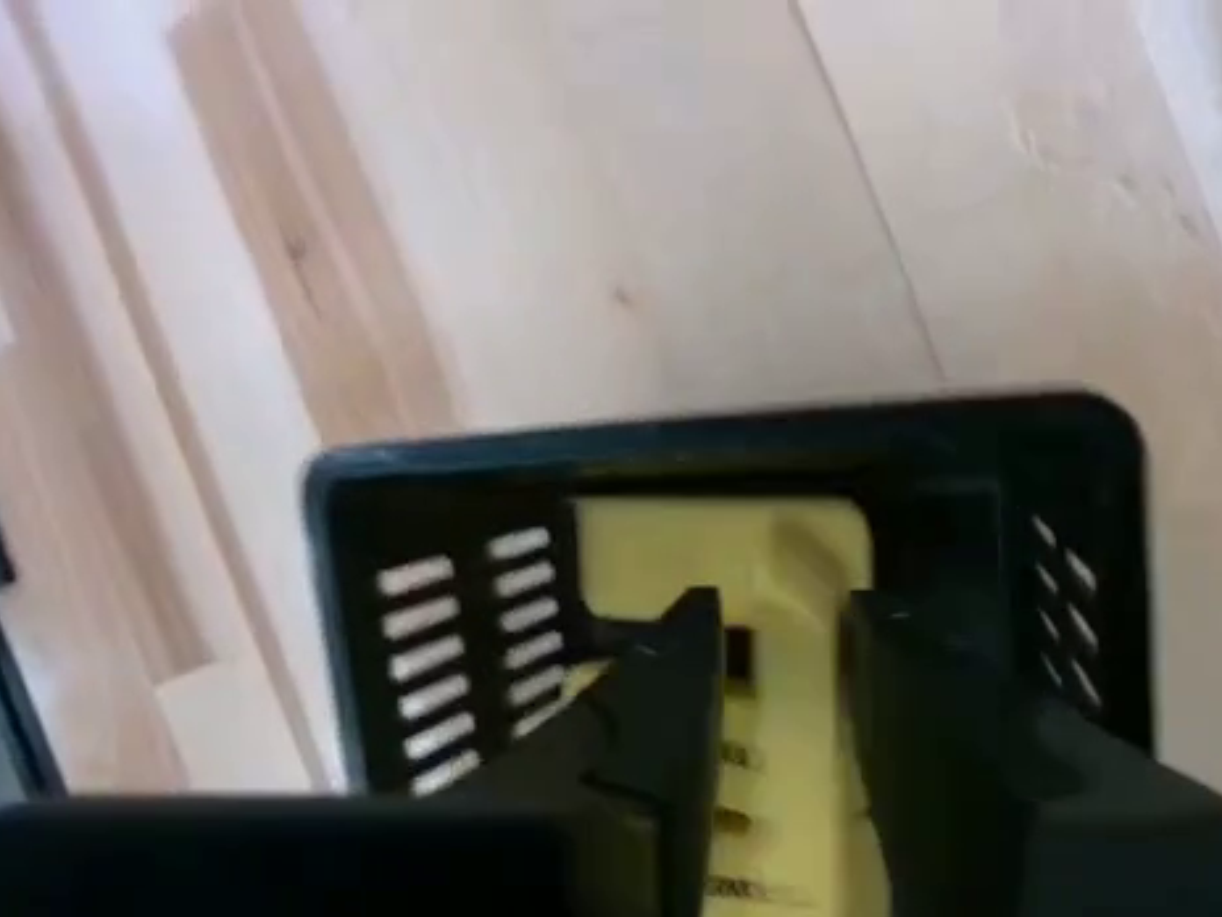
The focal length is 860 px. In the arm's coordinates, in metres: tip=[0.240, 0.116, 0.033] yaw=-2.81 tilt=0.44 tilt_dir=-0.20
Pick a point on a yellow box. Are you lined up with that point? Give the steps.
Yellow box: pixel (767, 691)
Where the gripper would land: (788, 623)
Offset right in the picture ≈ -0.003 m
Offset up in the picture ≈ -0.009 m
Picture right, in the arm's axes = (cos(yaw), sin(yaw)) = (cos(-2.81), sin(-2.81)) = (-0.946, -0.326)
Picture up, in the arm's axes = (-sin(yaw), cos(yaw)) = (0.326, -0.946)
Move = offset right · picture right + offset up · picture up = -0.003 · (-0.946, -0.326) + (-0.009) · (0.326, -0.946) = (0.000, 0.009) m
New position = tip + move = (0.240, 0.116) + (0.000, 0.009) = (0.240, 0.125) m
Length of the move = √(0.000² + 0.009²) = 0.009 m
Lined up (within 0.02 m)? 0.009 < 0.02, so yes
